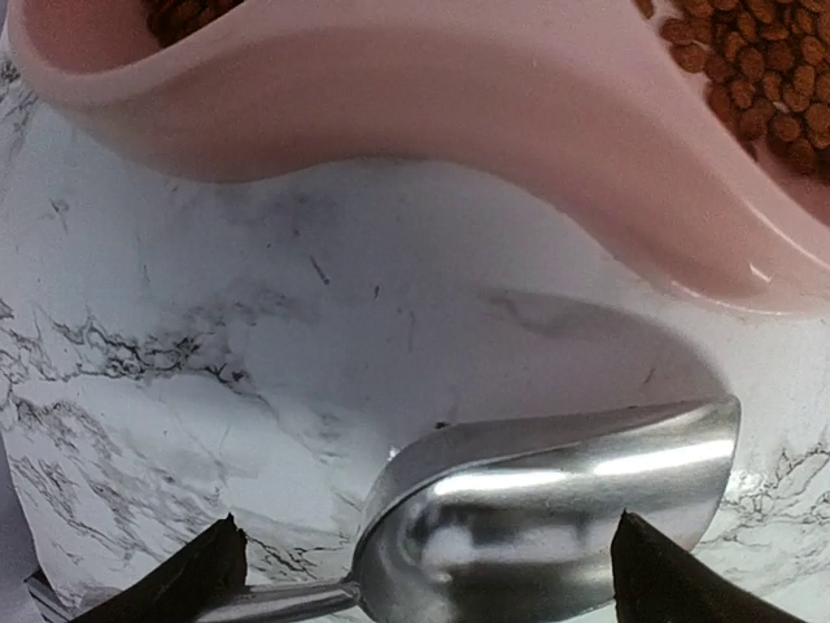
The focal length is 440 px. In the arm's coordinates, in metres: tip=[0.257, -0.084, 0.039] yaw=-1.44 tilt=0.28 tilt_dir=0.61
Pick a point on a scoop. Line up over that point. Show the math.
Scoop: at (490, 518)
Spot straight below the gripper: (436, 505)
Error right in the image ≈ 0.015 m
Error up in the image ≈ -0.005 m
Image right, in the arm's axes = (cos(yaw), sin(yaw)) = (cos(-1.44), sin(-1.44)) = (0.130, -0.991)
Image up, in the arm's axes = (-sin(yaw), cos(yaw)) = (0.991, 0.130)
Move = error right × image right + error up × image up = 0.015 × (0.130, -0.991) + (-0.005) × (0.991, 0.130) = (-0.003, -0.016) m
New position = tip + move = (0.257, -0.084) + (-0.003, -0.016) = (0.254, -0.100) m
Distance to move = √((-0.003)² + (-0.016)²) = 0.016 m
Lined up to begin with (within 0.02 m)? 0.016 < 0.02, so yes
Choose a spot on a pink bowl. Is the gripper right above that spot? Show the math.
Pink bowl: at (560, 97)
Spot straight below the gripper: (436, 505)
Error right in the image ≈ 0.025 m
Error up in the image ≈ 0.092 m
Image right, in the arm's axes = (cos(yaw), sin(yaw)) = (cos(-1.44), sin(-1.44)) = (0.130, -0.991)
Image up, in the arm's axes = (-sin(yaw), cos(yaw)) = (0.991, 0.130)
Move = error right × image right + error up × image up = 0.025 × (0.130, -0.991) + 0.092 × (0.991, 0.130) = (0.094, -0.013) m
New position = tip + move = (0.257, -0.084) + (0.094, -0.013) = (0.351, -0.097) m
Distance to move = √(0.094² + (-0.013)²) = 0.095 m
Lined up (within 0.02 m)? 0.095 ≥ 0.02, so no
